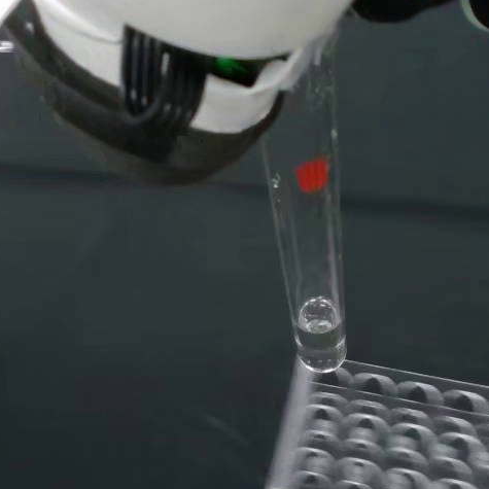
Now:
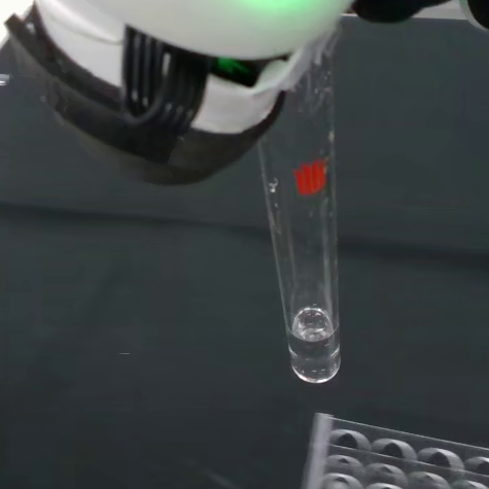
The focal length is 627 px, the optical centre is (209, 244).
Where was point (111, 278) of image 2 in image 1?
[111, 235]
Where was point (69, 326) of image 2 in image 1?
[70, 280]
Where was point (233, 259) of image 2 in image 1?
[229, 216]
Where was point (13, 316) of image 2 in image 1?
[17, 271]
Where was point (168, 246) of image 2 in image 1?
[166, 204]
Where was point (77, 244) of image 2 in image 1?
[79, 203]
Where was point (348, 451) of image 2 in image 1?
[332, 388]
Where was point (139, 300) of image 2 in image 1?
[138, 255]
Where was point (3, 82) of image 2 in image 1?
[8, 49]
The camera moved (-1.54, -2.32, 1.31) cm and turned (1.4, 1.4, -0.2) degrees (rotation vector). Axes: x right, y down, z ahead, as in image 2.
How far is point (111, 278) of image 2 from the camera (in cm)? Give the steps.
Same point in image 1: (111, 235)
Lens distortion: small
Without the rotation = (111, 235) rotated by (-1.4, -1.4, 0.2) degrees = (95, 250)
Parallax in y = 250 - 278 = -28 px
Pixels from centre = 250 - 244 = 6 px
Depth = (focal length · move down - pixels from centre · move ahead) / parallax = (627 · (-2.32) - 6 · 1.31) / (-28) = (-1454.64 - 7.86) / (-28) = -1462.5 / (-28) = 52.2 cm
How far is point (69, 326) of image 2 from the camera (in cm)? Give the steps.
Same point in image 1: (70, 280)
Lens distortion: small
Without the rotation = (70, 280) rotated by (-1.4, -1.4, 0.2) degrees = (53, 295)
Parallax in y = 295 - 326 = -31 px
Pixels from centre = 295 - 244 = 51 px
Depth = (focal length · move down - pixels from centre · move ahead) / parallax = (627 · (-2.32) - 51 · 1.31) / (-31) = (-1454.64 - 66.81) / (-31) = -1521.45 / (-31) = 49.1 cm
